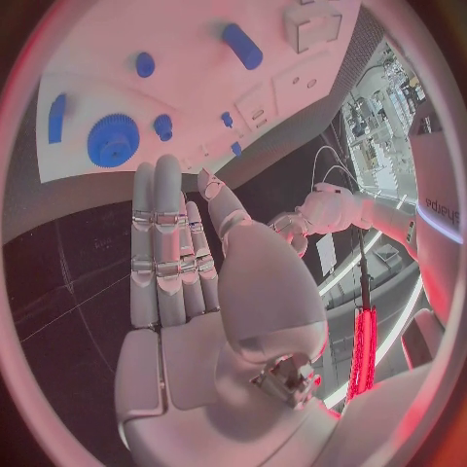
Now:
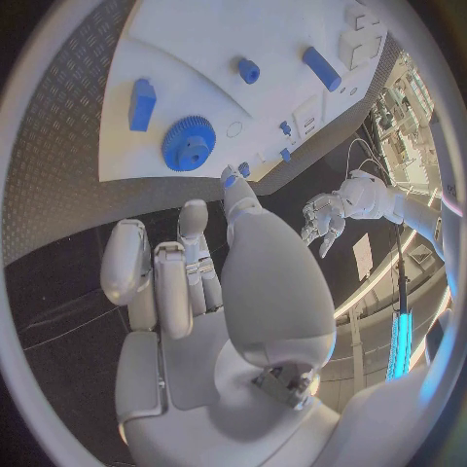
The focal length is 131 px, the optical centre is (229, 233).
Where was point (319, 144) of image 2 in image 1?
[279, 141]
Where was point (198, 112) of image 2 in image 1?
[116, 110]
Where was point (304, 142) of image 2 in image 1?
[259, 137]
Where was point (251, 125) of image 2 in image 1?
[182, 116]
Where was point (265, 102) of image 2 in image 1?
[191, 92]
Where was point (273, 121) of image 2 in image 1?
[211, 112]
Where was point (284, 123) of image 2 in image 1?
[226, 114]
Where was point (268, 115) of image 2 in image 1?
[200, 105]
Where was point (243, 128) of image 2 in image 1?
[173, 121]
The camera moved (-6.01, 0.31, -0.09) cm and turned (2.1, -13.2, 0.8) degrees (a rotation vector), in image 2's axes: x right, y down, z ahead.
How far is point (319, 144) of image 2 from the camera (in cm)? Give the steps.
Same point in image 1: (279, 141)
Lens distortion: too large to triangulate
Depth ~ 36.4 cm
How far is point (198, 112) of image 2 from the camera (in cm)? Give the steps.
Same point in image 1: (116, 110)
Lens distortion: too large to triangulate
Depth ~ 10.4 cm
